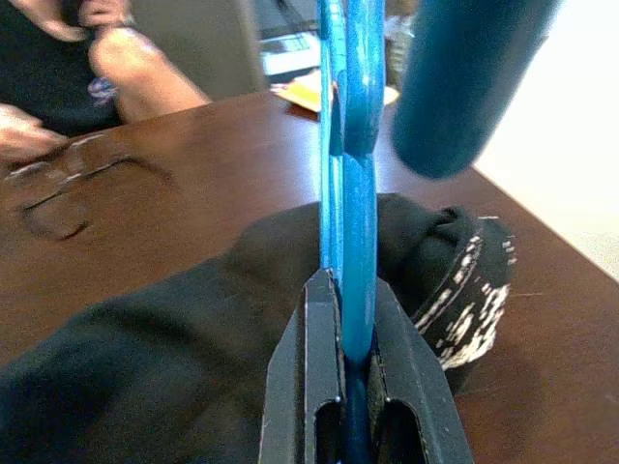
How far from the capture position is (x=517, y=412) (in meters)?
0.19

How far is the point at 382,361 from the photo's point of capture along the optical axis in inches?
2.77

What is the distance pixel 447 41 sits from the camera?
7.5cm

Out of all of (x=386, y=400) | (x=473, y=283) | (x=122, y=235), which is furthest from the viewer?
(x=122, y=235)

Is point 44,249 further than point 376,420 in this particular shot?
Yes

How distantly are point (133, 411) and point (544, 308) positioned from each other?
0.23 meters

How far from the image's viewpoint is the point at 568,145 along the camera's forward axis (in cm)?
43.5

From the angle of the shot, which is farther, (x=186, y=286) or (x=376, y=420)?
(x=186, y=286)

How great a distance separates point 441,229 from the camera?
17.5 cm

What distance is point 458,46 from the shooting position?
0.07 meters

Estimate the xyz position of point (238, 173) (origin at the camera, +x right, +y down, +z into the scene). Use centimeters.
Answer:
(-7.3, -5.4, 41.7)

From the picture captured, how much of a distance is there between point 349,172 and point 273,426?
0.04m

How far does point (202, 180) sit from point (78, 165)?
195 mm

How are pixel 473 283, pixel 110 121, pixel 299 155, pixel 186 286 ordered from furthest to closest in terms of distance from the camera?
1. pixel 110 121
2. pixel 299 155
3. pixel 186 286
4. pixel 473 283

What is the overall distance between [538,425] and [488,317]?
7.3 centimetres

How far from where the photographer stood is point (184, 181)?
16.64 inches

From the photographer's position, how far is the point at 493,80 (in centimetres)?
7.8

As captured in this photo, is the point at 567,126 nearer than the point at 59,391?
No

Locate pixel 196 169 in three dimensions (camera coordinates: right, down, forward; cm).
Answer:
(-12.4, -6.1, 44.0)

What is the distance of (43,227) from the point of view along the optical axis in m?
0.39

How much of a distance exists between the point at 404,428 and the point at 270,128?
460 mm

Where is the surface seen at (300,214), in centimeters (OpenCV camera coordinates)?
(-0.4, -0.5, 20.1)

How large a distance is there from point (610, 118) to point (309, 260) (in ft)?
1.29
